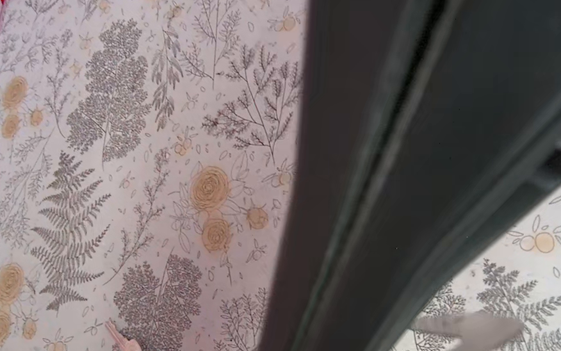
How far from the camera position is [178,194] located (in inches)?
15.64

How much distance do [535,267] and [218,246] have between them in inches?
9.39

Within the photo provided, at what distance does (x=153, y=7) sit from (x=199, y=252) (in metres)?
0.266

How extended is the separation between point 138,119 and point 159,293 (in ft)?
0.557

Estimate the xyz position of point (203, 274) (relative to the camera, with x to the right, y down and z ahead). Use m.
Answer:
(-0.066, 0.080, 0.359)

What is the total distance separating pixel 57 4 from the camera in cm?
55.8

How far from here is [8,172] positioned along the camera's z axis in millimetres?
492

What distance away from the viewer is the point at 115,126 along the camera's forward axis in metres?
0.454

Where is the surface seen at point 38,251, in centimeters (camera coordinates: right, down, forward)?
(-24.5, 7.5, 43.7)

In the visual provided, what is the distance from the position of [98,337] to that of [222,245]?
141 millimetres

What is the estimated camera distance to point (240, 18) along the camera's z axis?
1.448 feet

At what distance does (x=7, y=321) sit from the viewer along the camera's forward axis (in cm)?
42.1

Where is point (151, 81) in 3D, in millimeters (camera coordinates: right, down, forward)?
(-130, -84, 458)

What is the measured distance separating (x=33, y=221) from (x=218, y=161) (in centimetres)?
21.8

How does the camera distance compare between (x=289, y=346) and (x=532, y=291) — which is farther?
(x=532, y=291)

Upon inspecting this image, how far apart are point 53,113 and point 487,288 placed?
46.5 centimetres

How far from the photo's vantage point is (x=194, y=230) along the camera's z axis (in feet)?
1.238

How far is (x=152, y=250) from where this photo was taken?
1.268 ft

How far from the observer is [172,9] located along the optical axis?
1.576 feet

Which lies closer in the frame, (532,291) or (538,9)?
(538,9)
